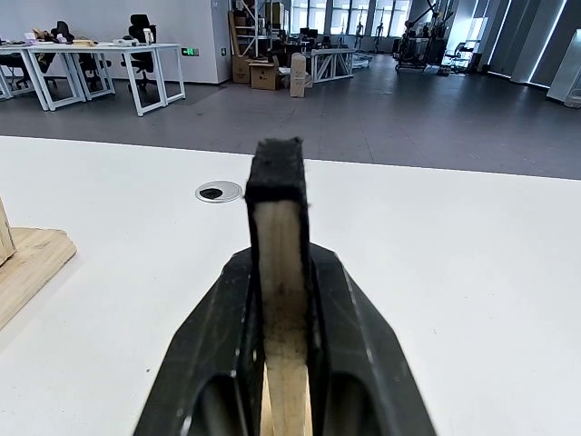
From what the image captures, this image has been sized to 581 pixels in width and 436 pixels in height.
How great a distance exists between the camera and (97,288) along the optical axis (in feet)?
0.648

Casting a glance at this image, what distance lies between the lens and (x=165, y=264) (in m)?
0.216

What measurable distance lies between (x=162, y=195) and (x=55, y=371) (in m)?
0.185

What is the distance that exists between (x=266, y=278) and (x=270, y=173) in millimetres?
24

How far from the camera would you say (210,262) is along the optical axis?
0.219m

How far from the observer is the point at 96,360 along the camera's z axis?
15.8 cm

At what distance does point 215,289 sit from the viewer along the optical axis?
0.069m

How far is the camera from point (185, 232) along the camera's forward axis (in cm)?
24.7

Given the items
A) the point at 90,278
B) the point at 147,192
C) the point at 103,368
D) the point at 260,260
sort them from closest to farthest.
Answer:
the point at 260,260
the point at 103,368
the point at 90,278
the point at 147,192

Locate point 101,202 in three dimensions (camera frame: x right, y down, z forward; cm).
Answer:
(-19.0, -3.5, 28.4)

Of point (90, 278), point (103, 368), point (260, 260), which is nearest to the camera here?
point (260, 260)

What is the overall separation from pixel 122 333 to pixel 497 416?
214 mm

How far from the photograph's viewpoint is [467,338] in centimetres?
17.5

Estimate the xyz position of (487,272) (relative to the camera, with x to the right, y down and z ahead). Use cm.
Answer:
(15.9, 2.9, 21.9)

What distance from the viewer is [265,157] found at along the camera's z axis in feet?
0.231

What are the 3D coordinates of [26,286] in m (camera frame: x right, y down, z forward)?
(-0.178, 0.035, 0.187)

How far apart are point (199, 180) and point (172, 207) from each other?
0.057 m

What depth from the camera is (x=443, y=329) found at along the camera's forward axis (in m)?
0.179

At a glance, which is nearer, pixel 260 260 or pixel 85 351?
pixel 260 260

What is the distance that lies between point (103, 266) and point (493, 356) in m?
0.275

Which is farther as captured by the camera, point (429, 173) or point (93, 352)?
point (429, 173)

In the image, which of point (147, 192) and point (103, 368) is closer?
point (103, 368)
